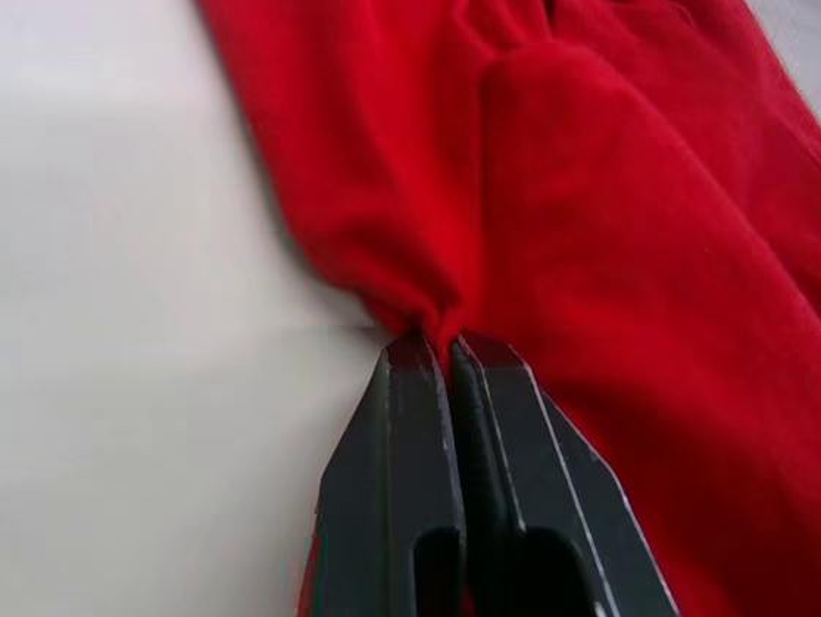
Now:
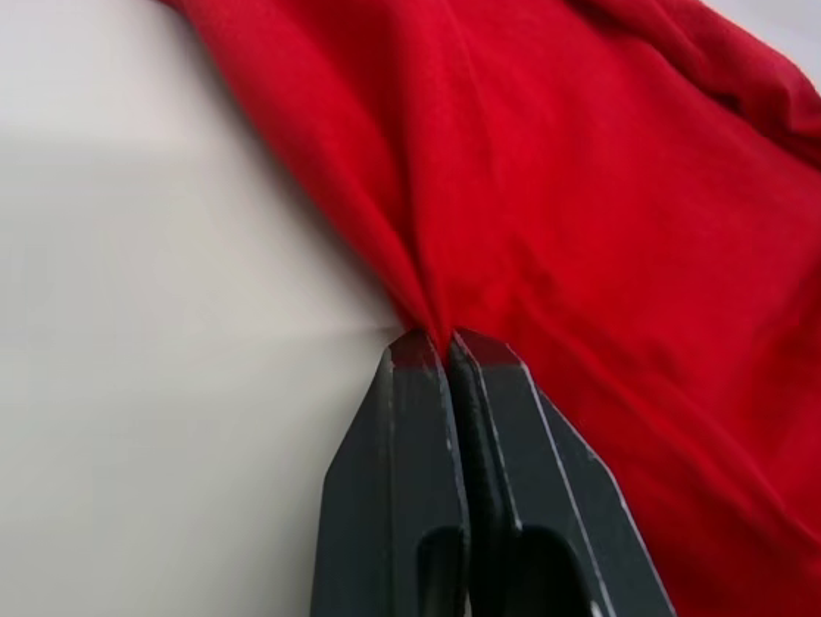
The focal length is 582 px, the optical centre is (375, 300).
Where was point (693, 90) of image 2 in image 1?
out of view
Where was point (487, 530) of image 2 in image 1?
on the gripper
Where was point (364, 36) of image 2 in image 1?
out of view
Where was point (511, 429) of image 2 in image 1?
on the gripper
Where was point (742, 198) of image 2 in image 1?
out of view
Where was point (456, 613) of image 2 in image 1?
on the gripper
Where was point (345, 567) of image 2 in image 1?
on the gripper
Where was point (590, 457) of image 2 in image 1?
on the gripper
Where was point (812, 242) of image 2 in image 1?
out of view
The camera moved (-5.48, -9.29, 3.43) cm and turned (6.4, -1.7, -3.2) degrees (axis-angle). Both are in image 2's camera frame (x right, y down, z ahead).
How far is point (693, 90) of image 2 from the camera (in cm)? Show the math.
Same point in image 1: out of view, so can't triangulate
Depth ≈ 15.7 cm
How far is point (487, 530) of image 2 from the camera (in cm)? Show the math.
Same point in image 1: it moves with the camera, so can't triangulate
Depth ≈ 6.1 cm
